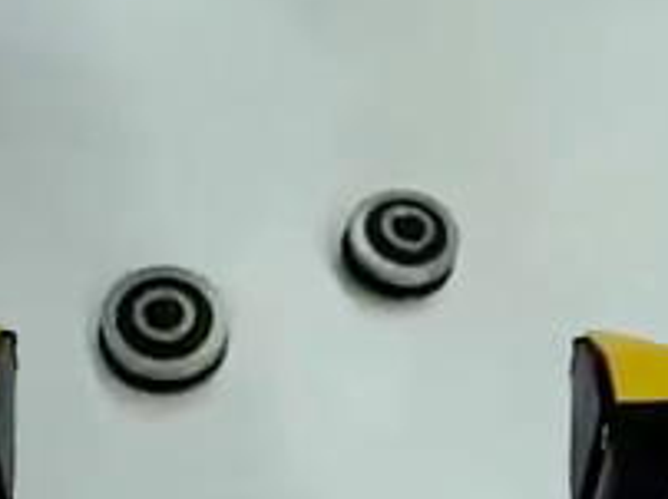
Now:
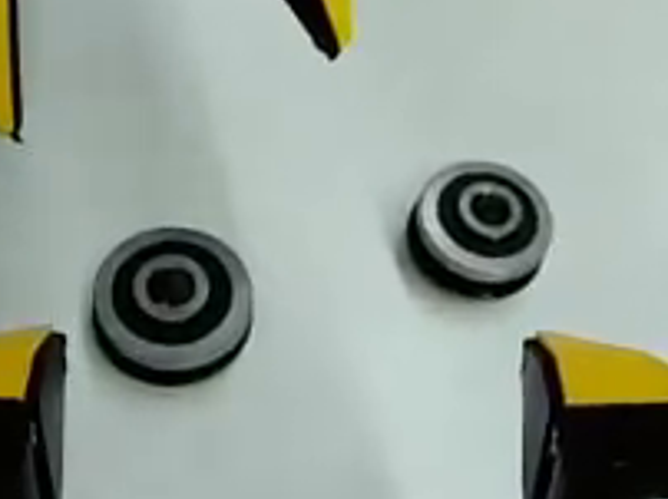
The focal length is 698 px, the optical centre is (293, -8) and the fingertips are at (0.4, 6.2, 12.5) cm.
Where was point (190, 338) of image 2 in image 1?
[182, 354]
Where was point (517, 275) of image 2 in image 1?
[434, 279]
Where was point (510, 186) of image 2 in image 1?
[424, 208]
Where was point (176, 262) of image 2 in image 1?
[166, 294]
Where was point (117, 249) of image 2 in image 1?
[116, 285]
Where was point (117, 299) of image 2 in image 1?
[121, 324]
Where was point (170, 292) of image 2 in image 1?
[163, 318]
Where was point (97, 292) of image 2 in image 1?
[103, 320]
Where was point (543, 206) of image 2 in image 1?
[451, 222]
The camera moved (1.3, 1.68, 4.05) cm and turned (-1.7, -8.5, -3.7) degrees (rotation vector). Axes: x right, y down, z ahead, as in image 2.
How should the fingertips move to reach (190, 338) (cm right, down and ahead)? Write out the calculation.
Same point in image 1: (182, 354)
Lens distortion: too large to triangulate
Depth by eye ≈ 15.6 cm
Right of the camera ≈ -2.5 cm
Down from the camera ≈ 8.6 cm
From the fingertips = (right, down, depth) - fingertips = (-2.5, 8.6, 15.6) - (0.4, 6.2, 12.5) = (-2.9, 2.4, 3.1) cm
Between the fingers? no
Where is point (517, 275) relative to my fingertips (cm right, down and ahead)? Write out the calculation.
Same point in image 1: (434, 279)
Lens distortion: too large to triangulate
Depth by eye ≈ 17.7 cm
Right of the camera ≈ 6.3 cm
Down from the camera ≈ 8.0 cm
From the fingertips = (right, down, depth) - fingertips = (6.3, 8.0, 17.7) - (0.4, 6.2, 12.5) = (5.9, 1.8, 5.2) cm
Between the fingers? no
